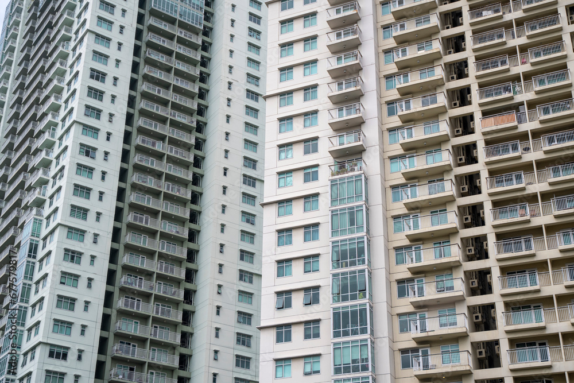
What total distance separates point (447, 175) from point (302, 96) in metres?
17.2

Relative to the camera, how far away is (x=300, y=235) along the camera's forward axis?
62.0m

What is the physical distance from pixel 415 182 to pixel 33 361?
135 feet

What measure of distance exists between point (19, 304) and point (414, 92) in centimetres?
4672

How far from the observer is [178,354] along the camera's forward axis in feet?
256

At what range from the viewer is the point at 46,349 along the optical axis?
69.2m

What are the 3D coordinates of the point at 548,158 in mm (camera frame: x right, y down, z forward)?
(20709, -2637, 55688)

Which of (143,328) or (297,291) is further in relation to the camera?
(143,328)

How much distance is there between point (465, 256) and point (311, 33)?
28098 mm

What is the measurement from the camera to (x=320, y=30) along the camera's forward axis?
232ft

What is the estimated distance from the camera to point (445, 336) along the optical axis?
5272 cm

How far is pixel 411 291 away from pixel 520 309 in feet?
27.0

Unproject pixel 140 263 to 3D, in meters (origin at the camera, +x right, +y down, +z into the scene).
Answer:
(-16.58, 8.18, 79.50)

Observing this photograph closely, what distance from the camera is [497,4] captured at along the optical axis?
63406 millimetres

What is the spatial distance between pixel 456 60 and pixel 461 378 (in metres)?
28.2

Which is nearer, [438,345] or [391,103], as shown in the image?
[438,345]

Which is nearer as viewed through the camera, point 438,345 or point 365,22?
point 438,345

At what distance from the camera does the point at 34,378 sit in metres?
67.8

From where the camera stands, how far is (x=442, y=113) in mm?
61500

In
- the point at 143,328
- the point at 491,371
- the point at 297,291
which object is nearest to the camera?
the point at 491,371

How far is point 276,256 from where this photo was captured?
61969mm

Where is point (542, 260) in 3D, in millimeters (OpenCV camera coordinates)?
(19208, 5217, 52812)

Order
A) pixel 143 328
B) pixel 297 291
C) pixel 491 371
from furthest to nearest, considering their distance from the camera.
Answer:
pixel 143 328, pixel 297 291, pixel 491 371
